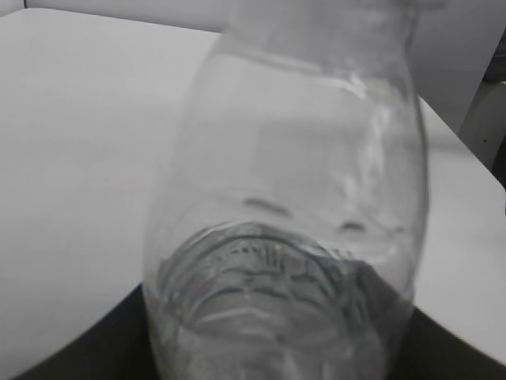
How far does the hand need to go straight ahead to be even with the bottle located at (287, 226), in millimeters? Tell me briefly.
Around 120 millimeters forward.
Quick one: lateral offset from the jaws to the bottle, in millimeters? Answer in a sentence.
It comes to 18 millimeters to the right.
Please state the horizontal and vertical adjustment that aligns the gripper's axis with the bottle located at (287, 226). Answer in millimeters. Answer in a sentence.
Move 18 millimeters to the right and 42 millimeters down.
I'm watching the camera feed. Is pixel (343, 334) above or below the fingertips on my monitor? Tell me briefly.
In the image, pixel (343, 334) is below the fingertips.
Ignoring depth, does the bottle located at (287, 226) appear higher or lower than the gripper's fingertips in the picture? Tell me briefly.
The bottle located at (287, 226) is higher in the picture.
